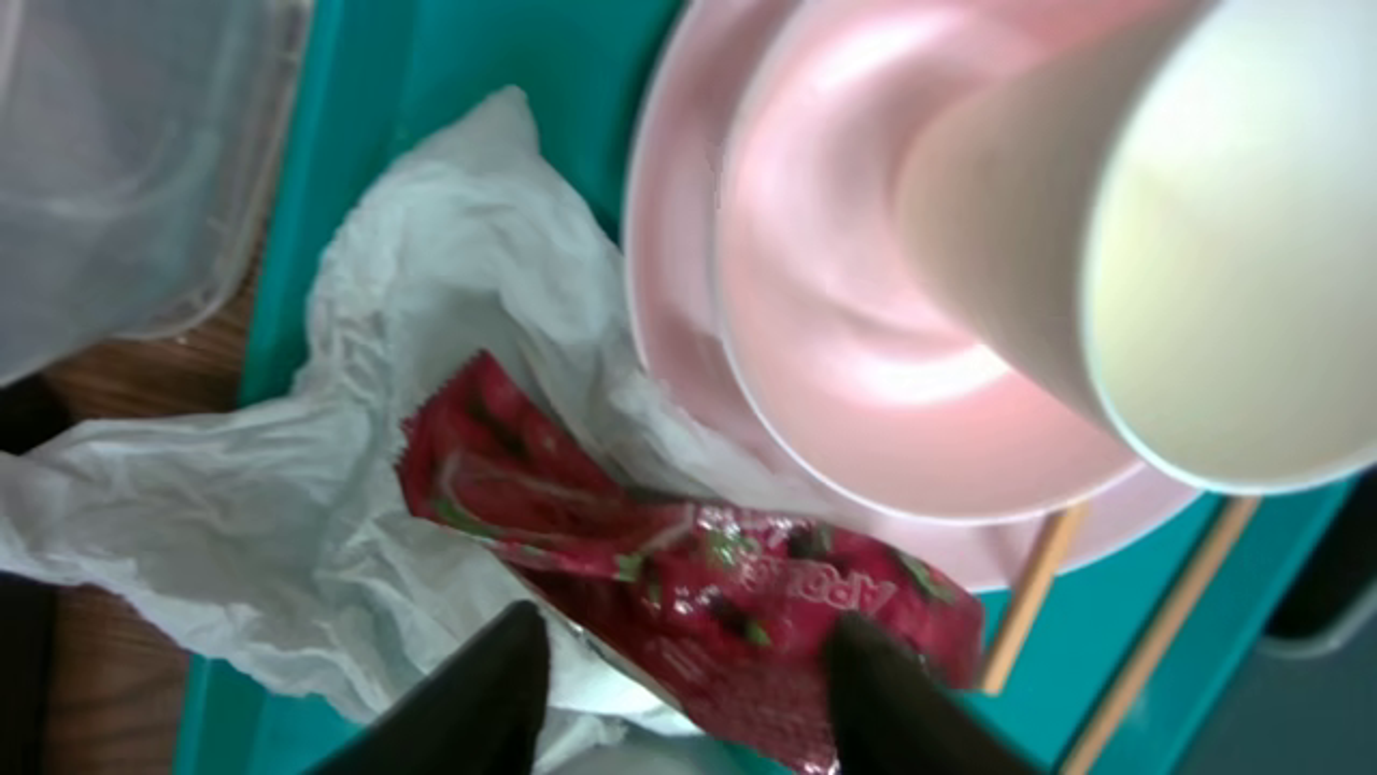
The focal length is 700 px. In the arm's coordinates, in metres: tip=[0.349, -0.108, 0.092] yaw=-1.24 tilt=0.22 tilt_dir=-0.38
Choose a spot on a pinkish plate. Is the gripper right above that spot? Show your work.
Pinkish plate: at (661, 237)
Where the gripper would land: (643, 449)
Error right in the image ≈ 0.005 m
Error up in the image ≈ 0.047 m
Image right, in the arm's axes = (cos(yaw), sin(yaw)) = (cos(-1.24), sin(-1.24)) = (0.325, -0.946)
Image up, in the arm's axes = (-sin(yaw), cos(yaw)) = (0.946, 0.325)
Move = error right * image right + error up * image up = 0.005 * (0.325, -0.946) + 0.047 * (0.946, 0.325) = (0.046, 0.011) m
Target = tip + move = (0.349, -0.108) + (0.046, 0.011) = (0.395, -0.097) m
Distance to move = sqrt(0.046^2 + 0.011^2) = 0.047 m
Lined up (within 0.02 m)? 0.047 >= 0.02, so no
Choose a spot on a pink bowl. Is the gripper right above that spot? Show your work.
Pink bowl: at (863, 343)
Where the gripper would land: (643, 449)
Error right in the image ≈ 0.060 m
Error up in the image ≈ 0.018 m
Image right, in the arm's axes = (cos(yaw), sin(yaw)) = (cos(-1.24), sin(-1.24)) = (0.325, -0.946)
Image up, in the arm's axes = (-sin(yaw), cos(yaw)) = (0.946, 0.325)
Move = error right * image right + error up * image up = 0.060 * (0.325, -0.946) + 0.018 * (0.946, 0.325) = (0.037, -0.051) m
Target = tip + move = (0.349, -0.108) + (0.037, -0.051) = (0.386, -0.159) m
Distance to move = sqrt(0.037^2 + (-0.051)^2) = 0.063 m
Lined up (within 0.02 m)? 0.063 >= 0.02, so no
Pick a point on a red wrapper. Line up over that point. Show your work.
Red wrapper: at (689, 565)
Where the gripper would land: (643, 449)
Error right in the image ≈ 0.007 m
Error up in the image ≈ -0.015 m
Image right, in the arm's axes = (cos(yaw), sin(yaw)) = (cos(-1.24), sin(-1.24)) = (0.325, -0.946)
Image up, in the arm's axes = (-sin(yaw), cos(yaw)) = (0.946, 0.325)
Move = error right * image right + error up * image up = 0.007 * (0.325, -0.946) + (-0.015) * (0.946, 0.325) = (-0.012, -0.011) m
Target = tip + move = (0.349, -0.108) + (-0.012, -0.011) = (0.337, -0.119) m
Distance to move = sqrt((-0.012)^2 + (-0.011)^2) = 0.016 m
Already lined up (within 0.02 m)? 0.016 < 0.02, so yes
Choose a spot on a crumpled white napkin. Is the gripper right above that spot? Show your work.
Crumpled white napkin: at (409, 323)
Where the gripper would land: (643, 449)
Error right in the image ≈ -0.052 m
Error up in the image ≈ 0.028 m
Image right, in the arm's axes = (cos(yaw), sin(yaw)) = (cos(-1.24), sin(-1.24)) = (0.325, -0.946)
Image up, in the arm's axes = (-sin(yaw), cos(yaw)) = (0.946, 0.325)
Move = error right * image right + error up * image up = -0.052 * (0.325, -0.946) + 0.028 * (0.946, 0.325) = (0.010, 0.058) m
Target = tip + move = (0.349, -0.108) + (0.010, 0.058) = (0.359, -0.050) m
Distance to move = sqrt(0.010^2 + 0.058^2) = 0.059 m
Lined up (within 0.02 m)? 0.059 >= 0.02, so no
